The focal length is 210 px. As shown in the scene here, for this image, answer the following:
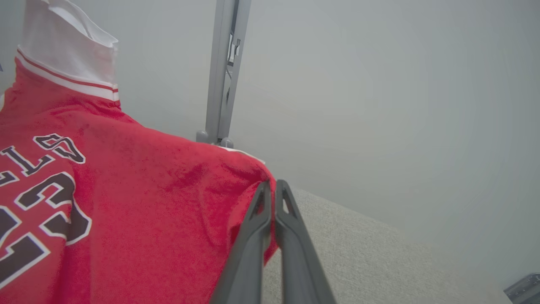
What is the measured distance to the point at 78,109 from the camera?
0.237 meters

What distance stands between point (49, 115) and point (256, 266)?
31.0cm

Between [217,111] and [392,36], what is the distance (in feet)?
1.443

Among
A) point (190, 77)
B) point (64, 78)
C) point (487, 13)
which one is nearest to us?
point (64, 78)

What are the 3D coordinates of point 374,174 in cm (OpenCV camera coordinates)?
(26.4, 1.6, 51.9)

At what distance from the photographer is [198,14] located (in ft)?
1.547

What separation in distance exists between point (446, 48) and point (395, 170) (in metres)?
0.263

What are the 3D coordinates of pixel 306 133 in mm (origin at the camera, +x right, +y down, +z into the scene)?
(93, -89, 530)

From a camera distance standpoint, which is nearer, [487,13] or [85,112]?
[85,112]

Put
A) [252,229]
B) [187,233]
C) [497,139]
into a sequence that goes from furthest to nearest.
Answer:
[497,139] > [187,233] > [252,229]

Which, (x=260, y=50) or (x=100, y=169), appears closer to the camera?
(x=100, y=169)

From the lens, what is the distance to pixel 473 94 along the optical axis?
15.14 inches

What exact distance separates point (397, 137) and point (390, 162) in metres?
0.064

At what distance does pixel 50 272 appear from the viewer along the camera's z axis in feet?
0.387

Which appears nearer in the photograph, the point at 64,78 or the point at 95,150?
the point at 95,150

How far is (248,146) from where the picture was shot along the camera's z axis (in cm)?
60.6

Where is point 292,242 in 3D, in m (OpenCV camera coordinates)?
(0.007, 0.025, 0.068)

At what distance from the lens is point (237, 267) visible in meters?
0.059

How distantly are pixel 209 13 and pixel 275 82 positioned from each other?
21.2cm

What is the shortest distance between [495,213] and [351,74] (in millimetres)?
469

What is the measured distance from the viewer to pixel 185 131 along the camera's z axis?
0.628 m

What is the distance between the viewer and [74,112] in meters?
0.229

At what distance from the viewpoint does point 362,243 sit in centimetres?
24.5
